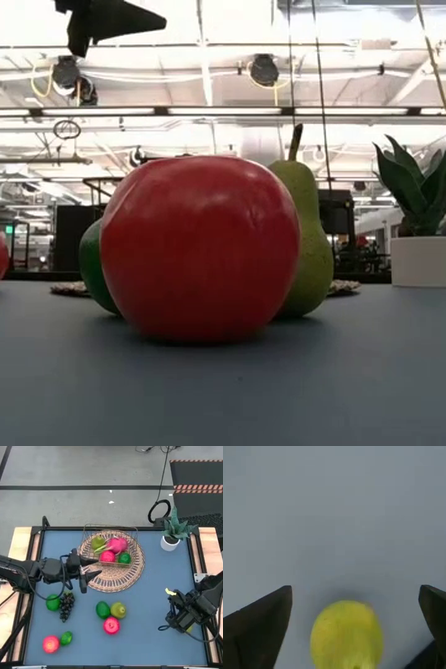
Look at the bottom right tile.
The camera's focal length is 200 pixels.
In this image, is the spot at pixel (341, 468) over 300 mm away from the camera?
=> no
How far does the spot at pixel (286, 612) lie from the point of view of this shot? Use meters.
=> approximately 0.096 m
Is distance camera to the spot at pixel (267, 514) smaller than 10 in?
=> yes
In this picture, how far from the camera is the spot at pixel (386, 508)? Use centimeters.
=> approximately 20.4 cm
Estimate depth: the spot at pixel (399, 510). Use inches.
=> approximately 8.0 in
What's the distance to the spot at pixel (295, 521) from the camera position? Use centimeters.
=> approximately 20.7 cm
